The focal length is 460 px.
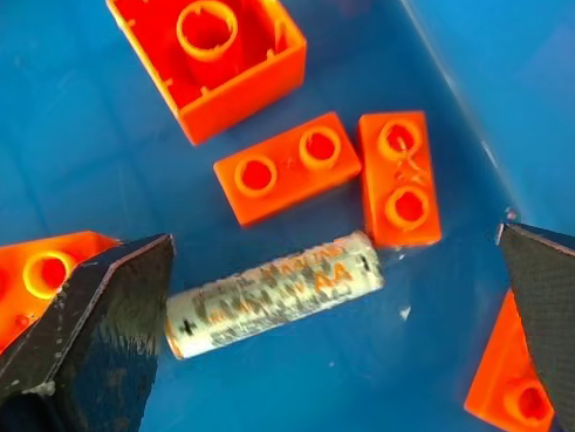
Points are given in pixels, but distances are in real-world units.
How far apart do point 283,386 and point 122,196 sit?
6.4cm

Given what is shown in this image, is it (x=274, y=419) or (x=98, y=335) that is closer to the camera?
(x=98, y=335)

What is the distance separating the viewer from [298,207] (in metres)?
0.120

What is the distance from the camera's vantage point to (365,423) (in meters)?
0.110

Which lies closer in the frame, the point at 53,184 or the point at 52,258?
the point at 52,258

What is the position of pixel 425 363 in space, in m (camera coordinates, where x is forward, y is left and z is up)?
(0.113, -0.034, -0.037)

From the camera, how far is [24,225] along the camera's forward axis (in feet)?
0.396

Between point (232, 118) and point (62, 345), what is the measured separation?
0.075m

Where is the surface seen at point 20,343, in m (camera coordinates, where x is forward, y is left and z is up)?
(0.063, 0.036, -0.017)

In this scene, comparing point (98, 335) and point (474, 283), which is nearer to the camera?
point (98, 335)

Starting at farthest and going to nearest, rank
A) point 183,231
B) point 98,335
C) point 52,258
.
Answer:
point 183,231 > point 52,258 > point 98,335

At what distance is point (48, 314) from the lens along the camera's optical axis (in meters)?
0.067

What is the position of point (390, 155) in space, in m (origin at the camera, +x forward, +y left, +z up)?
(0.110, -0.024, 0.014)

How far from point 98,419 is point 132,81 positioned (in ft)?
0.301

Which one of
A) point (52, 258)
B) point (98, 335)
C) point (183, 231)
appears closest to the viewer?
point (98, 335)

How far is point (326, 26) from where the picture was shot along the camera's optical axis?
0.425 ft

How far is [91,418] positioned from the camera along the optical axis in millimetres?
64

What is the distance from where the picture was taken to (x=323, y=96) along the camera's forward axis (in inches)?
4.93

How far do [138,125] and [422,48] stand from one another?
0.080 meters

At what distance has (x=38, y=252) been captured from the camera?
0.323 feet

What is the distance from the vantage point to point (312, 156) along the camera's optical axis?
0.110 metres

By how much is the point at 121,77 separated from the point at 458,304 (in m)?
0.108
